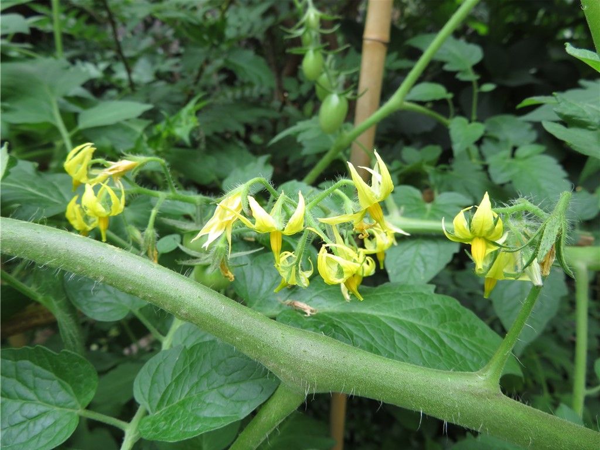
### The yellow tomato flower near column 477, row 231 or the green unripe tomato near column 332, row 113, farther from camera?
green unripe tomato

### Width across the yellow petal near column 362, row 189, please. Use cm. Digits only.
0.4

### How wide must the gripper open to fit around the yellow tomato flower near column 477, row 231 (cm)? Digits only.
1.7

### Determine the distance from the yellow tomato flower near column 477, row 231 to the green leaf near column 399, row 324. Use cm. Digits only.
5.5

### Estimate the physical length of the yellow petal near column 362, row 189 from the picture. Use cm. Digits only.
1.4

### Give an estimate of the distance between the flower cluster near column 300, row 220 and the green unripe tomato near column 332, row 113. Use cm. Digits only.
13.7

